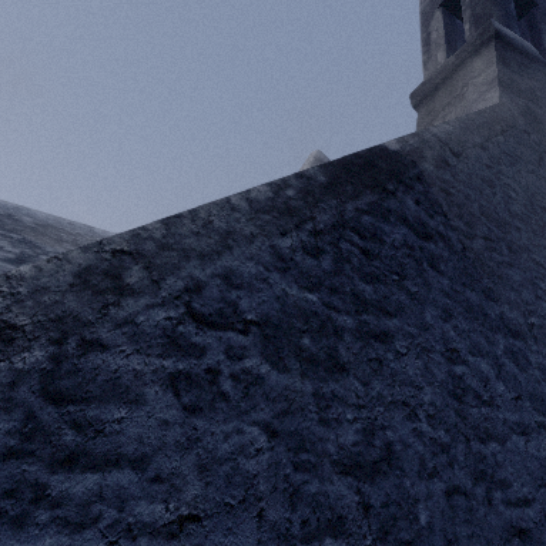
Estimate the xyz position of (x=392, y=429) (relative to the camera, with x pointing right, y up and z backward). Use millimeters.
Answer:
(594, -769, -2154)

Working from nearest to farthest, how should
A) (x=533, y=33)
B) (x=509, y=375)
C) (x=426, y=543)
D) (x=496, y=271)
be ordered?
(x=426, y=543) < (x=509, y=375) < (x=496, y=271) < (x=533, y=33)

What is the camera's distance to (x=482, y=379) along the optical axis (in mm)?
2616

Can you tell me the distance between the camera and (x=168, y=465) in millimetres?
1634

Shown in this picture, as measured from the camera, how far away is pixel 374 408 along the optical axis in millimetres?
2147

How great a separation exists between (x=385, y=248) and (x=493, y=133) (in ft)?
6.96

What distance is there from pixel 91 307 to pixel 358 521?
1.38 metres

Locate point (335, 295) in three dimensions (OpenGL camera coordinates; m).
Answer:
(0.33, -0.12, -2.28)

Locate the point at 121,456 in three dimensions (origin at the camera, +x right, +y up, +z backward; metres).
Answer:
(-0.49, -0.61, -1.58)

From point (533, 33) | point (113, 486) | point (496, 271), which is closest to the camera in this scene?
point (113, 486)

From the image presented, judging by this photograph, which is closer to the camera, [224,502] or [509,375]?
[224,502]

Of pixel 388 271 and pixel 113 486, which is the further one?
pixel 388 271

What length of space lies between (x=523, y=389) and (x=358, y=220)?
159 centimetres

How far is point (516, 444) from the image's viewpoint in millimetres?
2565

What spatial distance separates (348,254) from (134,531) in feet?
5.12

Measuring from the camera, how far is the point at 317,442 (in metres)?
1.94

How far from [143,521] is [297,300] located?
3.51 ft

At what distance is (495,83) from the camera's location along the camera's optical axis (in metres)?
4.55

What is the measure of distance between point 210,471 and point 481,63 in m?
5.19

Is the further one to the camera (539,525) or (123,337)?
(539,525)

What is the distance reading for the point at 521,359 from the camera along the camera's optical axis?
289 cm

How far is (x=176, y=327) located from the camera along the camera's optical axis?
72.1 inches

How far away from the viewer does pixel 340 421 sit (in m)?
2.03
